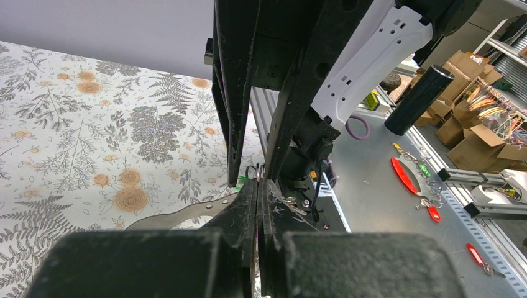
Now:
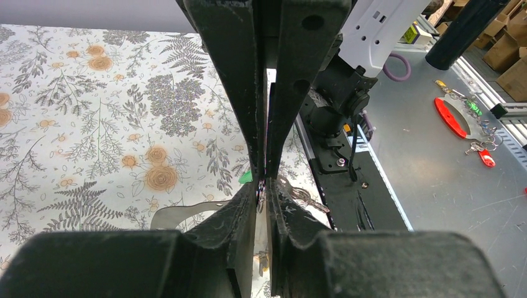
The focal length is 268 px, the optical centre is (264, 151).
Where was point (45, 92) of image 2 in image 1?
[27, 106]
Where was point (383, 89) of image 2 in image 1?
[346, 144]
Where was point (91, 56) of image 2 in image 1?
[81, 81]
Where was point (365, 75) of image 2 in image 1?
[331, 125]
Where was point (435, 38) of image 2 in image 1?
[392, 109]
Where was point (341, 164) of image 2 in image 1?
[306, 205]
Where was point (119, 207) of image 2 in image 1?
[82, 223]
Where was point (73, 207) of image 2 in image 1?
[32, 219]
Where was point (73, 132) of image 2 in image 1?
[48, 146]
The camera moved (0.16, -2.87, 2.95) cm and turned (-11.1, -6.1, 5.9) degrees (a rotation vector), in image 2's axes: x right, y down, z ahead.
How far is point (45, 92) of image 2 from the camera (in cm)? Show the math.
In image 1: (27, 106)
Lens distortion: small
With the camera's turn undone = (27, 106) rotated by (11.1, 6.1, -5.9) degrees = (60, 79)
Disparity in x = 60 - 45 = 15 px
Pixels from centre = 60 - 264 = -204 px
Depth = (focal length × move right - pixels from centre × move ahead) / disparity = (268 × 0.16 - (-204) × 2.95) / 15 = (42.88 - (-601.8)) / 15 = 644.68 / 15 = 43.0 cm
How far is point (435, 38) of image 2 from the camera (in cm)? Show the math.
In image 1: (392, 109)
Lens distortion: small
With the camera's turn undone = (392, 109) rotated by (11.1, 6.1, -5.9) degrees = (429, 33)
Disparity in x = 429 - 435 = -6 px, too small to triangulate
Estimated depth ≈ 79.8 cm
